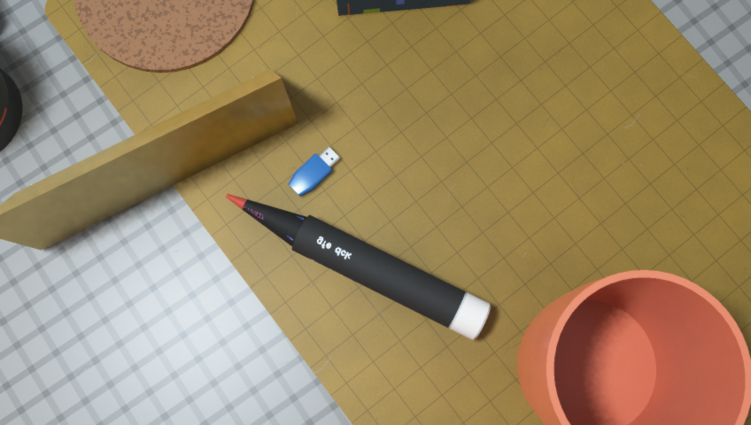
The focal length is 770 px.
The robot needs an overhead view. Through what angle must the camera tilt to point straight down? 10°.
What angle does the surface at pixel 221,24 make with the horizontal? 0°.
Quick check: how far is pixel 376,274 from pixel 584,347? 10.3 cm.
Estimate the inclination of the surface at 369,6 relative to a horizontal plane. 90°.
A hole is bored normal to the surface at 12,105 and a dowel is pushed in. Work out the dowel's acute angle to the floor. 0°.
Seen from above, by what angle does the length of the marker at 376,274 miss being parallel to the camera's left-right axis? 26°.
